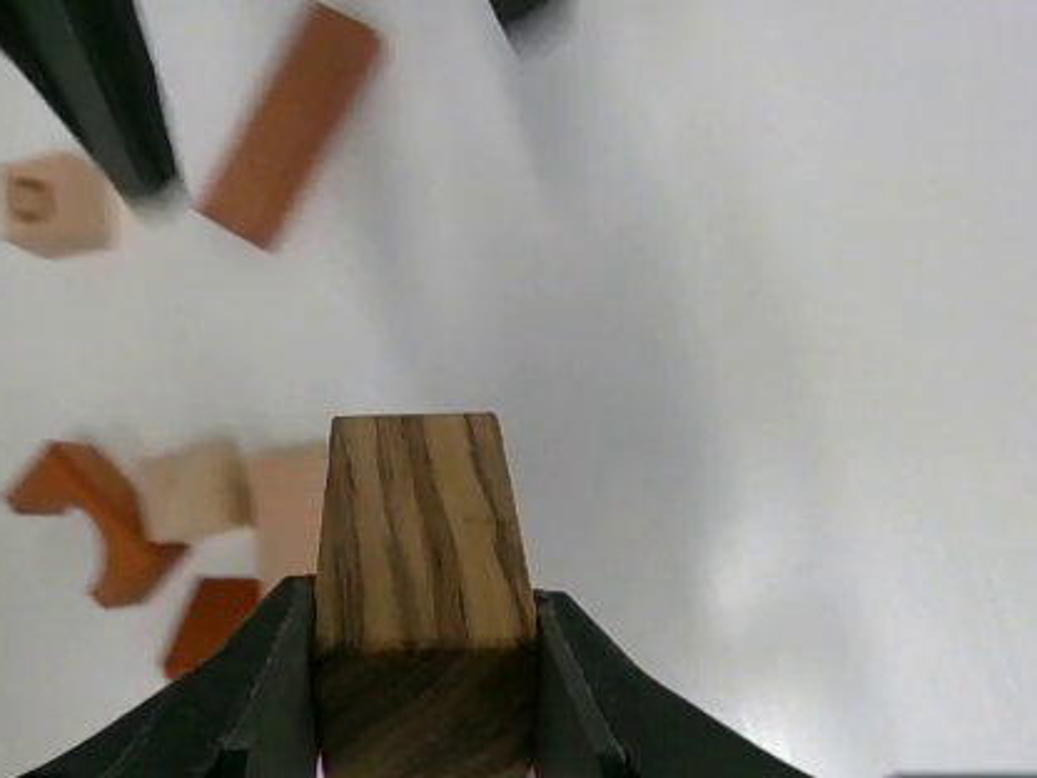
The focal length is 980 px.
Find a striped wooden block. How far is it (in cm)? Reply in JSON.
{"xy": [422, 522], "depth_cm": 14.6}
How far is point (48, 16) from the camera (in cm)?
13.1
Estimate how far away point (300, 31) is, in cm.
36.2
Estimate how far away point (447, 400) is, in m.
0.355
